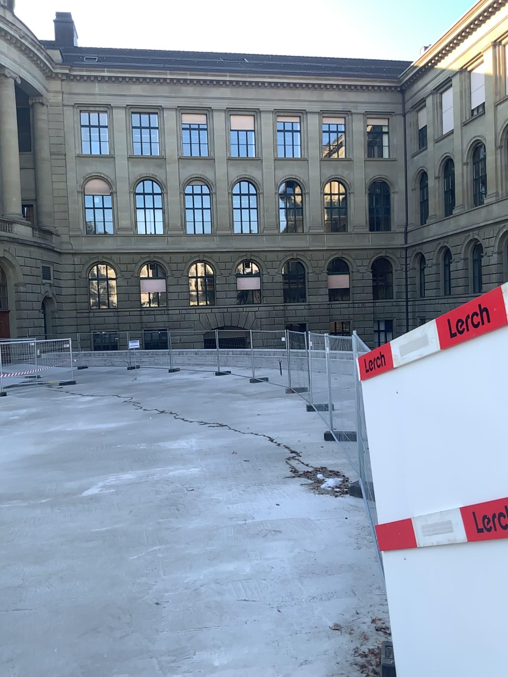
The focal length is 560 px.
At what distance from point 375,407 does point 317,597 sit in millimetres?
2052

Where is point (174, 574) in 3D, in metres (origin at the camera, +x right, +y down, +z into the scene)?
(-0.69, 2.14, 4.95)

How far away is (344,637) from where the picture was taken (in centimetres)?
398

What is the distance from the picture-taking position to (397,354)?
2.97 metres

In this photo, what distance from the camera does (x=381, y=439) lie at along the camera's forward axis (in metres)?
3.31

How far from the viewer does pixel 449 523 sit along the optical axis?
2584 mm

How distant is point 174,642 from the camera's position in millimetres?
4000

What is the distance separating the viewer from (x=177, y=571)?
498 centimetres

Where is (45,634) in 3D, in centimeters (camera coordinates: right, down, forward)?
(-152, 222, 412)

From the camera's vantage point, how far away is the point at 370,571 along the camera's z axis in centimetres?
490

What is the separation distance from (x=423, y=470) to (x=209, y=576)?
2.79 meters

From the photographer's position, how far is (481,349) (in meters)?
2.31

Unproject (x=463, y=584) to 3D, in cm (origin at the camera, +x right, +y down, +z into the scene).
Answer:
(93, 112, 248)

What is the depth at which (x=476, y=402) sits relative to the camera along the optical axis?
2363 millimetres
